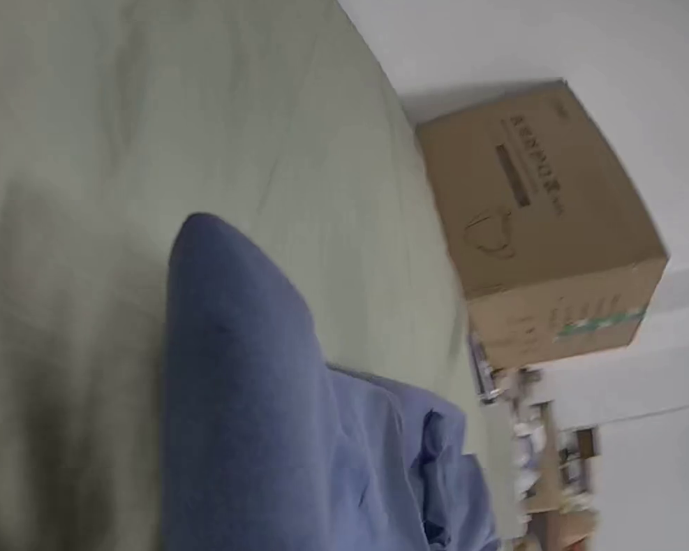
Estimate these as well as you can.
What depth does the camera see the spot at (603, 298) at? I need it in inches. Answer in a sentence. I'd estimate 32.6 in.
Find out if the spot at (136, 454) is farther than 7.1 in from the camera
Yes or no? no
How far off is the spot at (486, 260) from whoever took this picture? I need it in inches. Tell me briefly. 34.3 in.
